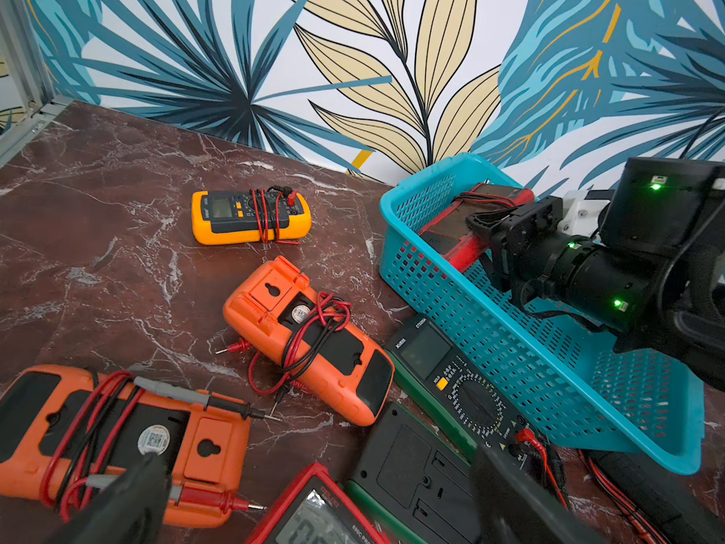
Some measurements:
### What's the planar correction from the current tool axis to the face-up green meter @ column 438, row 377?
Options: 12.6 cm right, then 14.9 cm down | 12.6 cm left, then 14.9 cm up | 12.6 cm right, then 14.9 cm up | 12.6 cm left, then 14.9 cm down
12.6 cm right, then 14.9 cm down

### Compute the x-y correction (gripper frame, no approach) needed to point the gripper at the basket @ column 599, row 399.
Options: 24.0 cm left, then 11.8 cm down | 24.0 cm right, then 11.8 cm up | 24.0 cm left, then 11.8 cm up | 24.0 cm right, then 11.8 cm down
24.0 cm right, then 11.8 cm down

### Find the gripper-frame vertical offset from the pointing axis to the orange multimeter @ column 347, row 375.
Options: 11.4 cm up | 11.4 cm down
11.4 cm down

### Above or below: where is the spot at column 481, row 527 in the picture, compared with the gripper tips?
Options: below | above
below

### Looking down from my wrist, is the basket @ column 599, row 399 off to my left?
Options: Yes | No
No

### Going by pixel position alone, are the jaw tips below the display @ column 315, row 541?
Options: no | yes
no

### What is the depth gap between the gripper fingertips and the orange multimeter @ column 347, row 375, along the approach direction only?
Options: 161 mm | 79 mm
161 mm

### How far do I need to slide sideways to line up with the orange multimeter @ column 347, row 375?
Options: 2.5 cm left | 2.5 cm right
2.5 cm right

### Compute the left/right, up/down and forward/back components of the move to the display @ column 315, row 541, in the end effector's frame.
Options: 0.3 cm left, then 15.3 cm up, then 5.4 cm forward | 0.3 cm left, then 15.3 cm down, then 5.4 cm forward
0.3 cm left, then 15.3 cm down, then 5.4 cm forward

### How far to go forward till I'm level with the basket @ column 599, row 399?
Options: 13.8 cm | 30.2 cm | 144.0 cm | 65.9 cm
13.8 cm

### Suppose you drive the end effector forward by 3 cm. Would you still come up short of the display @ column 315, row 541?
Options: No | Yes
Yes

